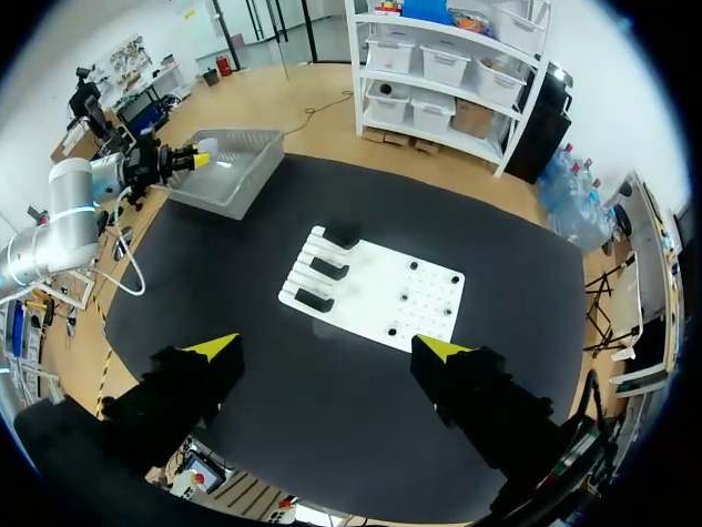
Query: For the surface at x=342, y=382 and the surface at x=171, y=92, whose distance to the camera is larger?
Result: surface at x=171, y=92
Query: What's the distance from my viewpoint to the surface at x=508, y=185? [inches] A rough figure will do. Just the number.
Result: 56
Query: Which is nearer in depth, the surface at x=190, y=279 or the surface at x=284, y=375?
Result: surface at x=284, y=375
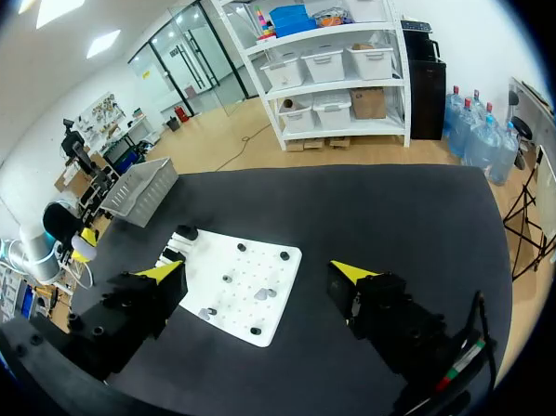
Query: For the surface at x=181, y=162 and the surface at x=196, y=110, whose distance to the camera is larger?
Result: surface at x=196, y=110
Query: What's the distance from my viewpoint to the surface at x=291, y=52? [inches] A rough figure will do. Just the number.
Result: 54
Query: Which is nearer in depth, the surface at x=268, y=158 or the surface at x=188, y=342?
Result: surface at x=188, y=342
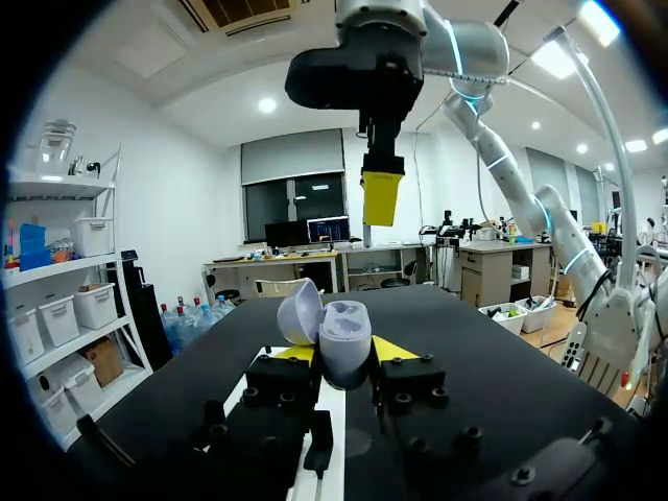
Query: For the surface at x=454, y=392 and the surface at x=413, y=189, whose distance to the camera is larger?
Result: surface at x=413, y=189
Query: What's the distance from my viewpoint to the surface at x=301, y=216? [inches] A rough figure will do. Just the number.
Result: 124
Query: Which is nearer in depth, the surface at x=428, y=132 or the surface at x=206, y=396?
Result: surface at x=206, y=396
